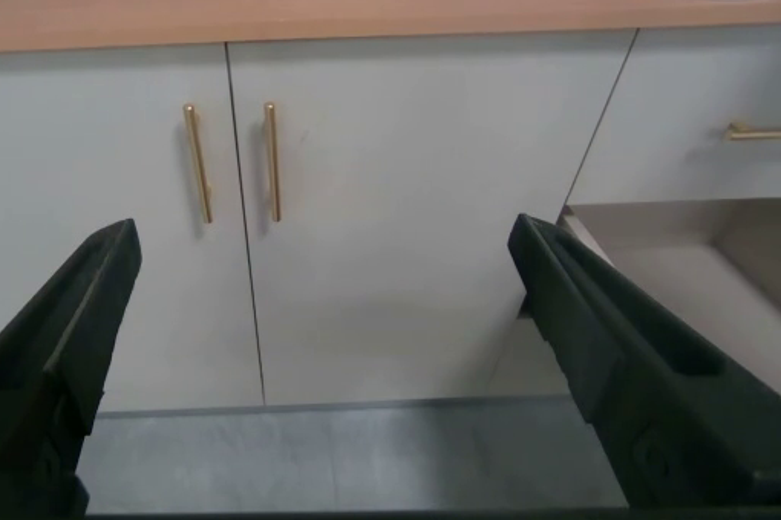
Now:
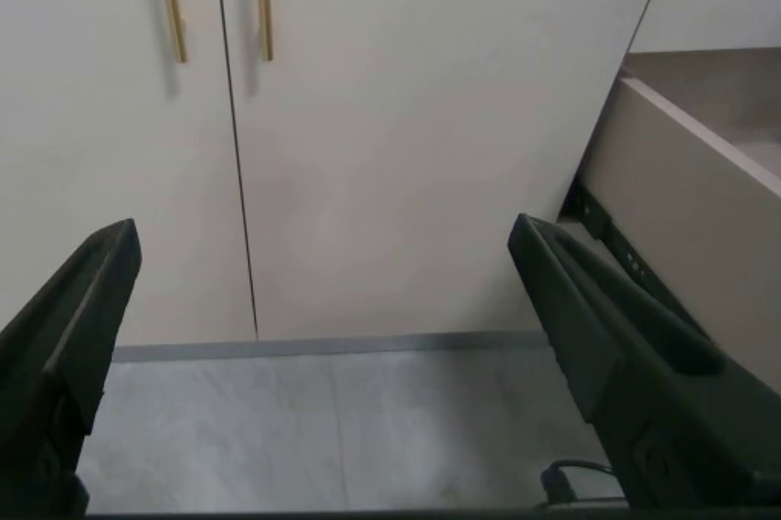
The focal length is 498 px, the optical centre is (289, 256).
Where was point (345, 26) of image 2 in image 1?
[338, 190]
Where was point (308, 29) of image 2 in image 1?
[309, 193]
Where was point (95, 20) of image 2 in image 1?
[139, 188]
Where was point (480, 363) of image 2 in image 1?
[459, 419]
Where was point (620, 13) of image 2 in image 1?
[561, 177]
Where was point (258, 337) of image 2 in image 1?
[264, 401]
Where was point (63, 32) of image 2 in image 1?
[113, 196]
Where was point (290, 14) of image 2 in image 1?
[294, 183]
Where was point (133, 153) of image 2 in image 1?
[165, 275]
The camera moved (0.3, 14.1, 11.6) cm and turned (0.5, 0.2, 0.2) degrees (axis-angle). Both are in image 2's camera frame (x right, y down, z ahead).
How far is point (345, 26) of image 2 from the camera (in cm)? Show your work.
Same point in image 1: (338, 190)
Lens distortion: small
Corrected for the turn = (338, 190) rotated by (-0.5, -0.2, -0.2) degrees = (336, 194)
Shift in y = 194 - 26 = 168 px
Pixels from centre = 194 - 256 = -62 px
Depth = (focal length · move down - pixels from centre · move ahead) / shift = (498 · 14.1 - (-62) · 11.6) / 168 = (7021.8 - (-719.2)) / 168 = 7741 / 168 = 46.1 cm
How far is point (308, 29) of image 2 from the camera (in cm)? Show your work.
Same point in image 1: (309, 193)
Lens distortion: small
Corrected for the turn = (309, 193) rotated by (-0.5, -0.2, -0.2) degrees = (307, 197)
Shift in y = 197 - 29 = 168 px
Pixels from centre = 197 - 256 = -59 px
Depth = (focal length · move down - pixels from centre · move ahead) / shift = (498 · 14.1 - (-59) · 11.6) / 168 = (7021.8 - (-684.4)) / 168 = 7706.2 / 168 = 45.9 cm
